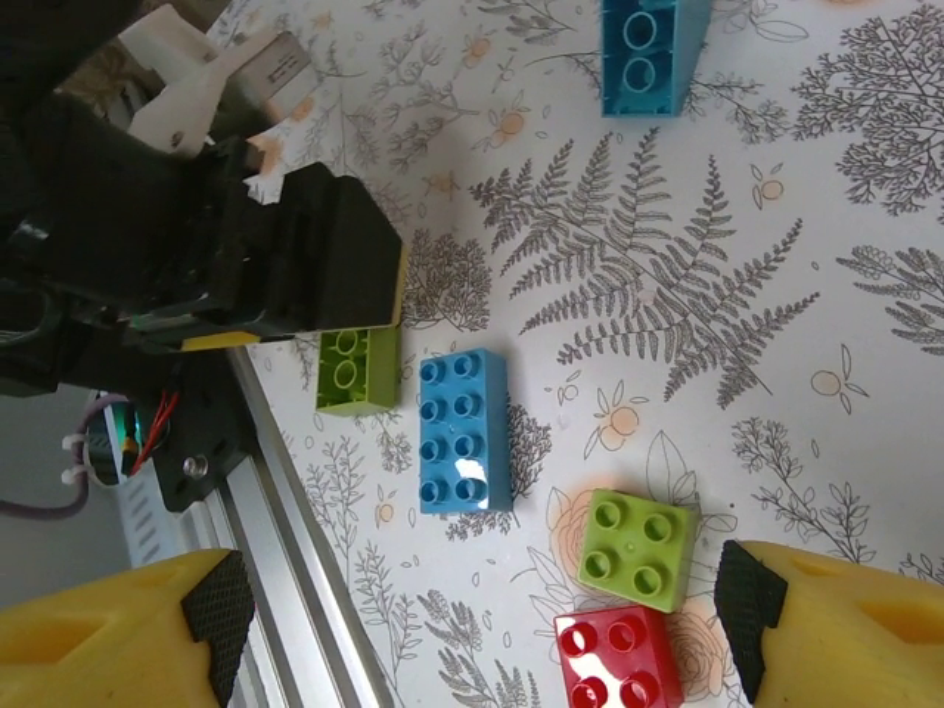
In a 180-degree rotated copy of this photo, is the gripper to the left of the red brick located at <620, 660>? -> No
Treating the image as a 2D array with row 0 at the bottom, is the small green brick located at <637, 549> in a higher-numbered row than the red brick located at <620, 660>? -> Yes
